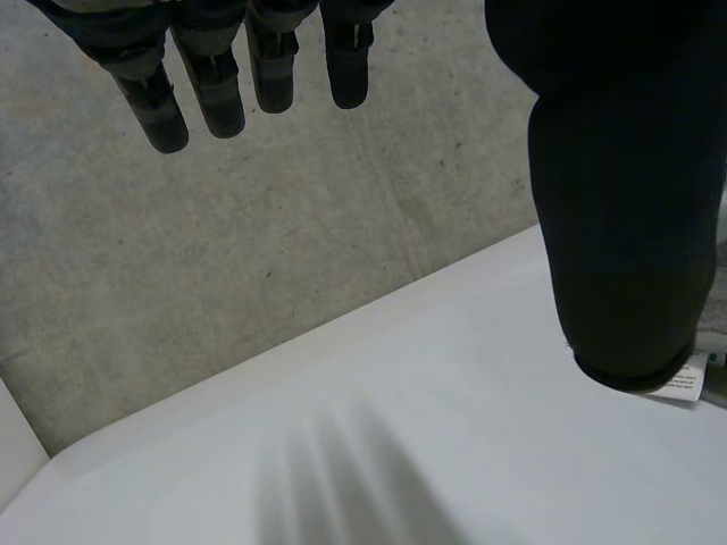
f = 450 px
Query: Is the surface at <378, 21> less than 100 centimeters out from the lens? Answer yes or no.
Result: Yes.
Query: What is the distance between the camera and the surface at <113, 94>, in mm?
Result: Roughly 570 millimeters from the viewpoint.
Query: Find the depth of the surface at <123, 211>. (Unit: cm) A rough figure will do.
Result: Around 59 centimeters.
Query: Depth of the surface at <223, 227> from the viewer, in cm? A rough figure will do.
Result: Somewhere near 62 centimeters.
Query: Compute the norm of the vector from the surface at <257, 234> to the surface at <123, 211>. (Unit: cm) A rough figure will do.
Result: About 17 centimeters.
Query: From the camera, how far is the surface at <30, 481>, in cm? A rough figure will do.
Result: Approximately 51 centimeters.
